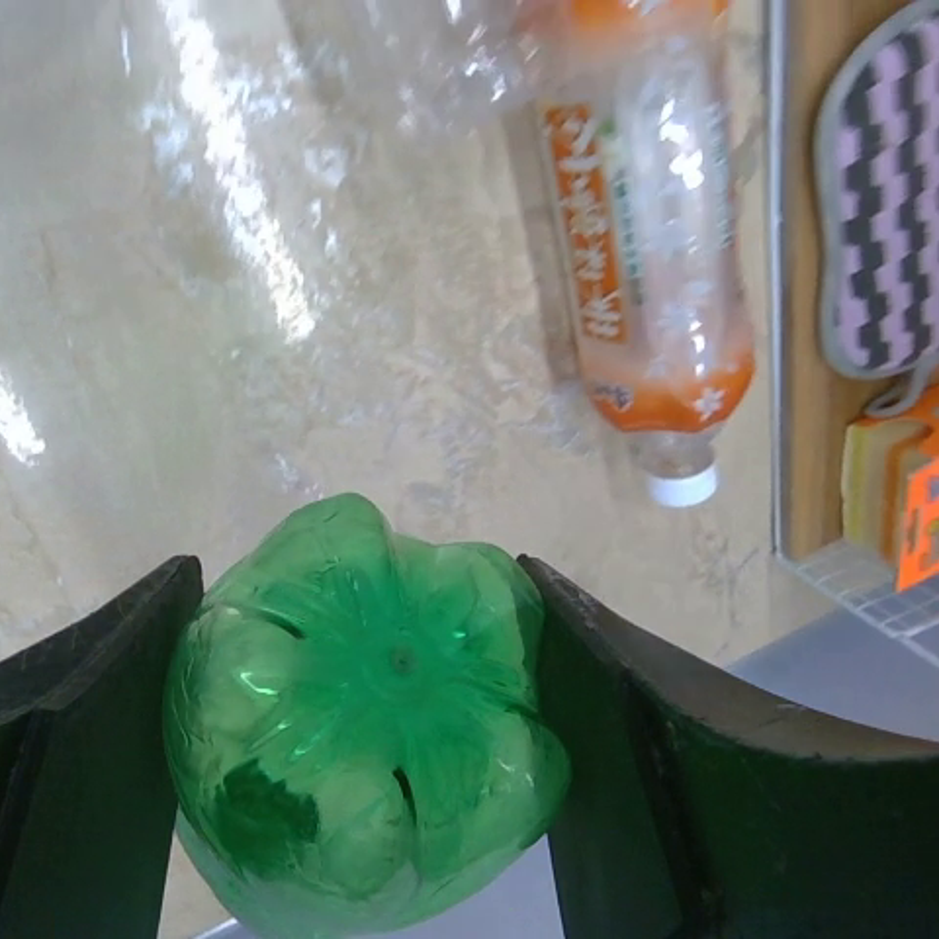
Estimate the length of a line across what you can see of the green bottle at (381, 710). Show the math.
Real size ≈ 5.3 cm
Edges: (167, 747), (533, 684)
Apparent size = √((533 - 167)² + (747 - 684)²) = 371 px
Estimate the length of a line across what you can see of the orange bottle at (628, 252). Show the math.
Real size ≈ 5.6 cm
Edges: (567, 257), (734, 244)
Apparent size = √((734 - 567)² + (257 - 244)²) = 168 px
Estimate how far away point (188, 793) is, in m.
0.104
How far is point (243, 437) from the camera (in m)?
0.303
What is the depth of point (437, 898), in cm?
10.2
